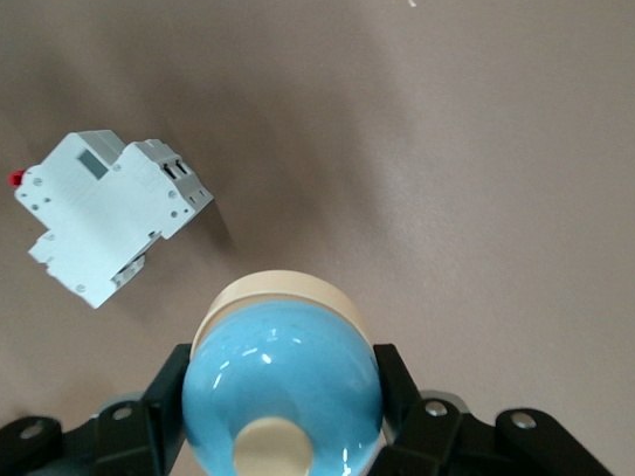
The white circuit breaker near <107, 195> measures 8 cm across.
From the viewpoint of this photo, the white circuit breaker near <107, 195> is 21 cm away.
